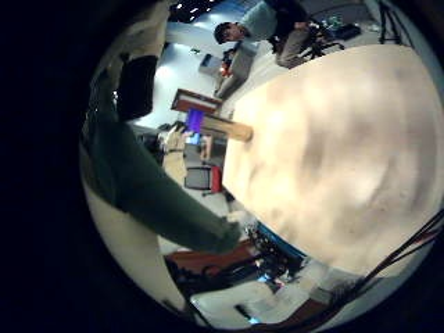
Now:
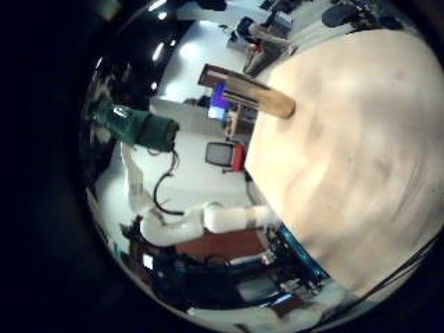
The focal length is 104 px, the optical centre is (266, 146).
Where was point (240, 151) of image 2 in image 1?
[217, 173]
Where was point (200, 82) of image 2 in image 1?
[173, 107]
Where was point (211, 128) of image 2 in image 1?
[188, 153]
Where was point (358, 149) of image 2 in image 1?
[289, 155]
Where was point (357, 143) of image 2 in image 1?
[288, 151]
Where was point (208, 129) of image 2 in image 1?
[185, 155]
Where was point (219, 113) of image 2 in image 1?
[194, 138]
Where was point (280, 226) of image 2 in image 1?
[258, 225]
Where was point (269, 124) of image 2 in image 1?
[238, 146]
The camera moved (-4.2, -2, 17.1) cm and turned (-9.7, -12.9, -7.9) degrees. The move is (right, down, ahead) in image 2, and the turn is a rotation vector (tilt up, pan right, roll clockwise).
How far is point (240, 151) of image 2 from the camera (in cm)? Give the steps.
In image 1: (217, 173)
Lens distortion: small
Corrected for the turn = (217, 173) rotated by (9.7, 12.9, 7.9) degrees = (242, 149)
Disparity in x = 242 − 240 = 2 px, too small to triangulate
Estimated depth ≈ 172.0 cm
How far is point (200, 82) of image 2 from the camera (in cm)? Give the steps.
In image 1: (173, 107)
Lens distortion: too large to triangulate
Estimated depth ≈ 277.9 cm
